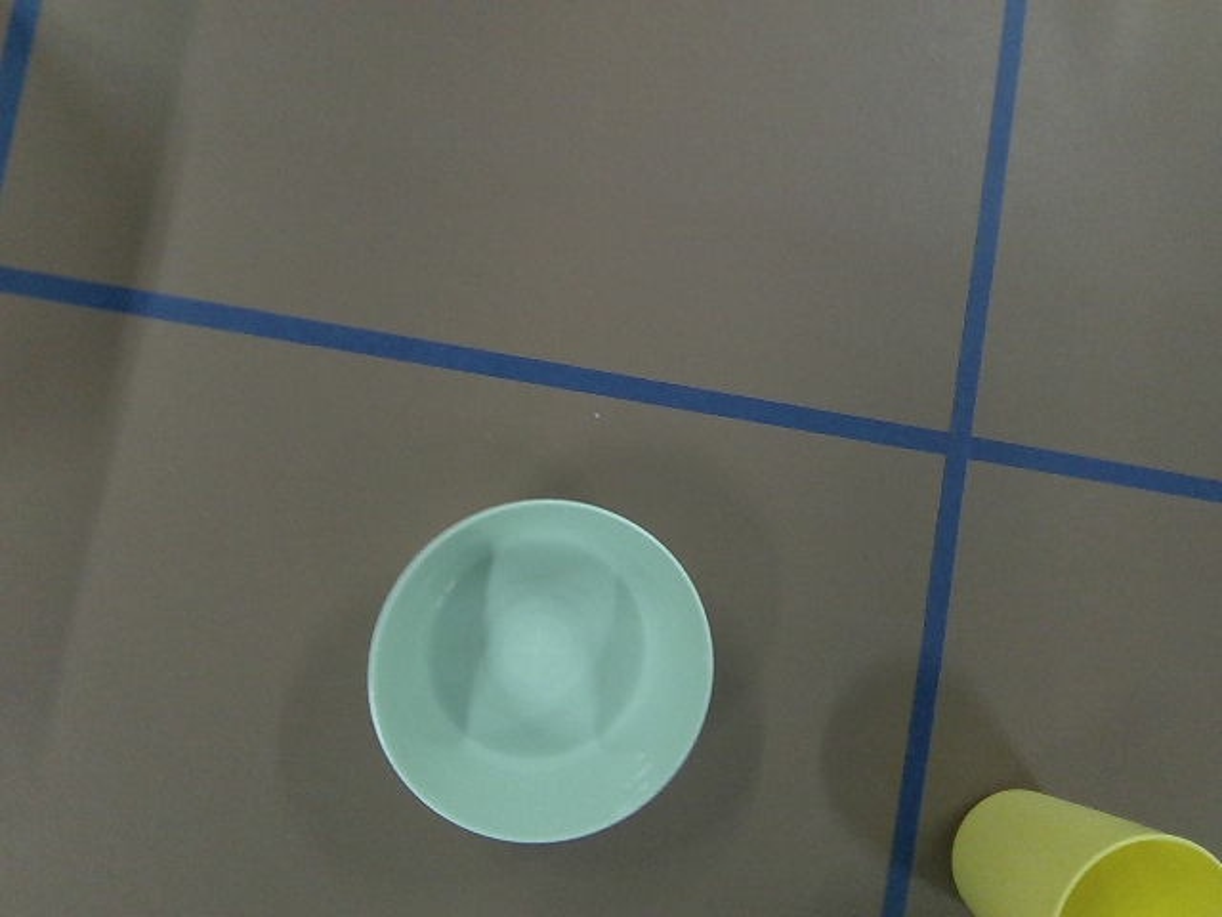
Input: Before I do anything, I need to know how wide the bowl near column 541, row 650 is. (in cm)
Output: roughly 11.9 cm
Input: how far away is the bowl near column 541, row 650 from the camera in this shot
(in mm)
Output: roughly 350 mm
